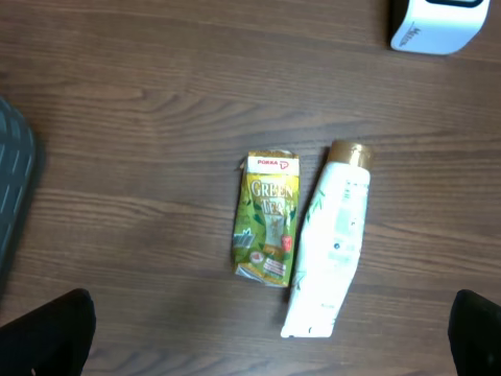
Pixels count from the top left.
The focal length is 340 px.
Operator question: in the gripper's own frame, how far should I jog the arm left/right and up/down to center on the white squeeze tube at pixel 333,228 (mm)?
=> 69 mm to the right, then 118 mm down
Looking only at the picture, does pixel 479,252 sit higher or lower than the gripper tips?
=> higher
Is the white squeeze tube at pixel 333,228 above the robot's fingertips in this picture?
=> yes
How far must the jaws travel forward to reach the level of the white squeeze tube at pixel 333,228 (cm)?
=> ~22.7 cm
